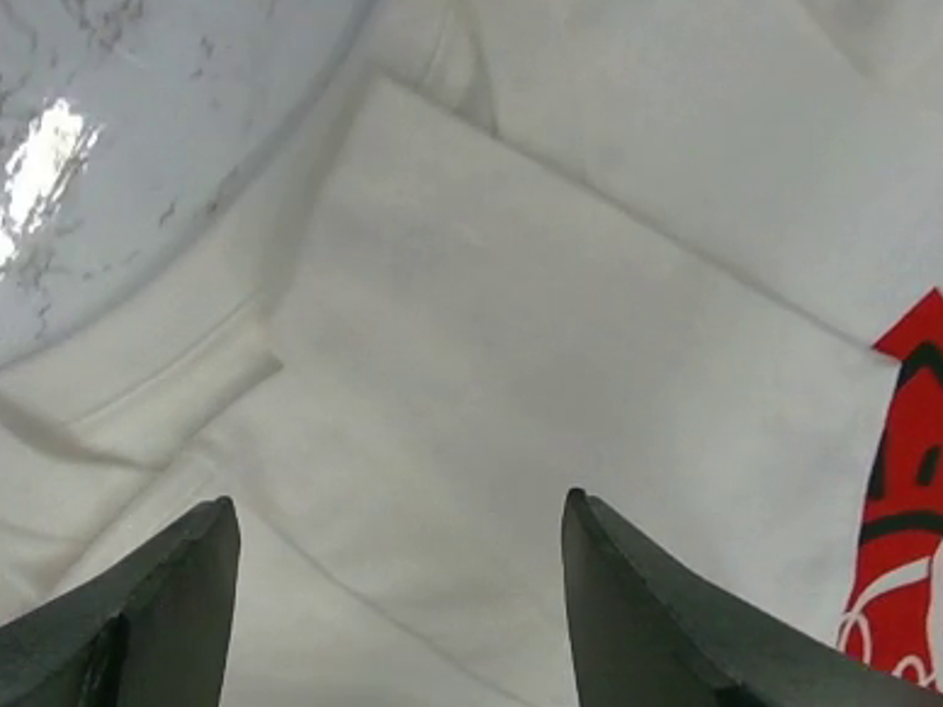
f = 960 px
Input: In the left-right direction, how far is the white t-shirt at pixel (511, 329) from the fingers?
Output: Probably 0.031 m to the right.
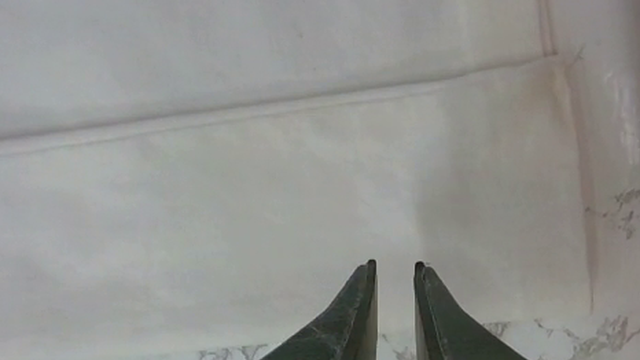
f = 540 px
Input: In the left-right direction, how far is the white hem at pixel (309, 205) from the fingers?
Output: Probably 0.031 m to the left.
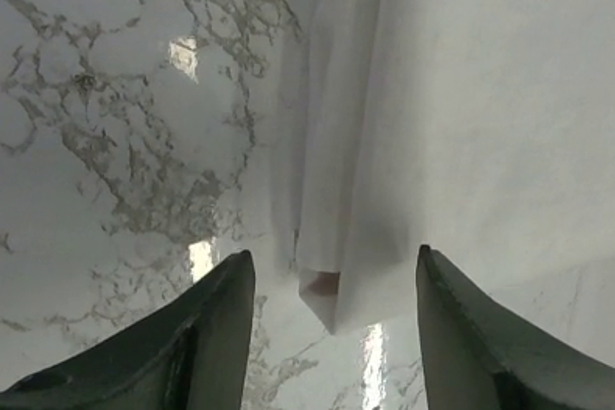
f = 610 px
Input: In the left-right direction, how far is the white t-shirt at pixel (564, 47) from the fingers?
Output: Probably 0.064 m to the right.
